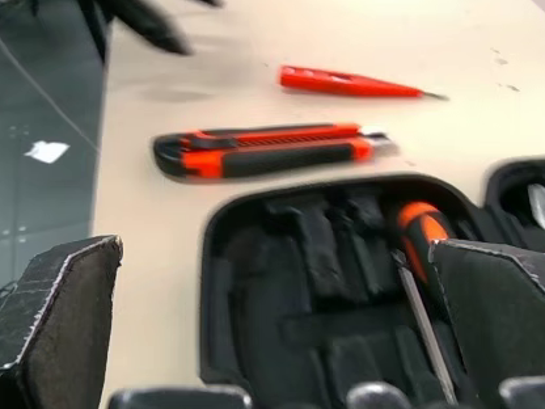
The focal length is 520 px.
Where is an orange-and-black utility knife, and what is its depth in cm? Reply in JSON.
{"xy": [224, 152], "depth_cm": 32.1}
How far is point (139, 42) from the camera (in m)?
0.44
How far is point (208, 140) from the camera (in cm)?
32.6
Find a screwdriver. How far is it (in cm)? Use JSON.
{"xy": [299, 77], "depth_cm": 37.9}
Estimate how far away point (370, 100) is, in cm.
37.2
